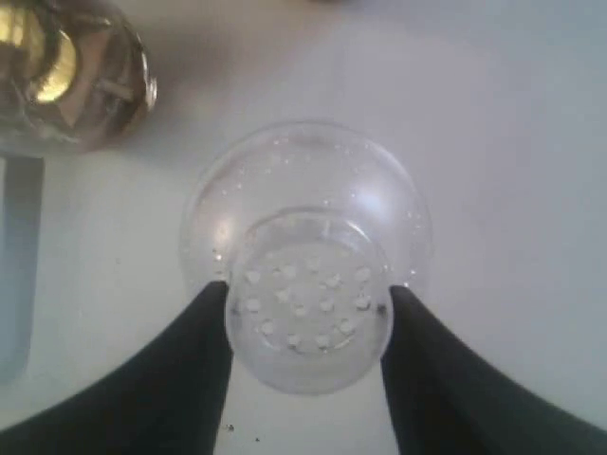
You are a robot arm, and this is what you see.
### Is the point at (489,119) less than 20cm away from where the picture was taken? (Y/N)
N.

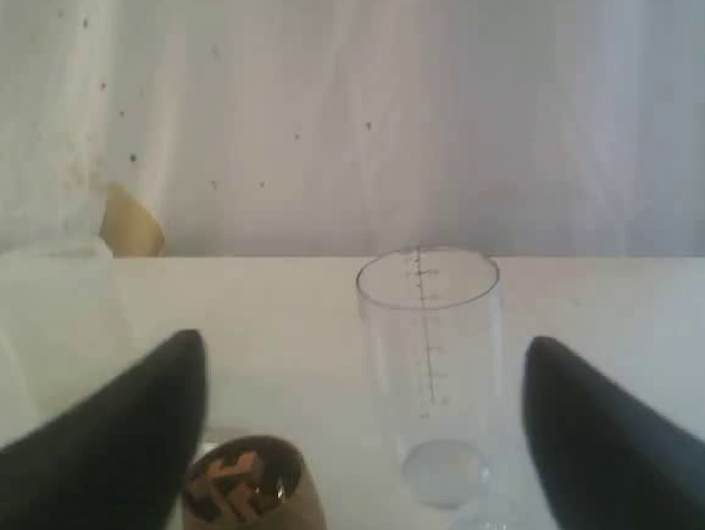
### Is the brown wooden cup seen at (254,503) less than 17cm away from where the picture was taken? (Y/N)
N.

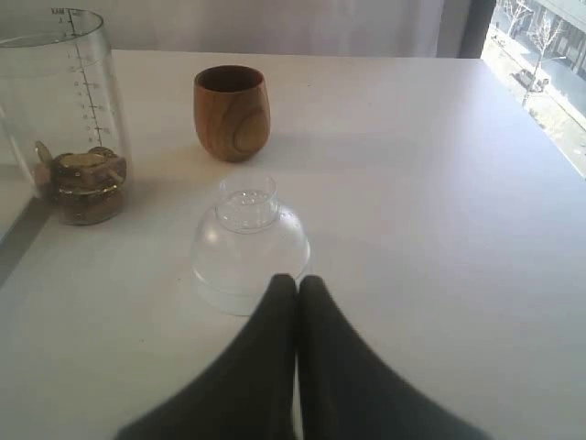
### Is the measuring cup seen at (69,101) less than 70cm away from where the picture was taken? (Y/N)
Y.

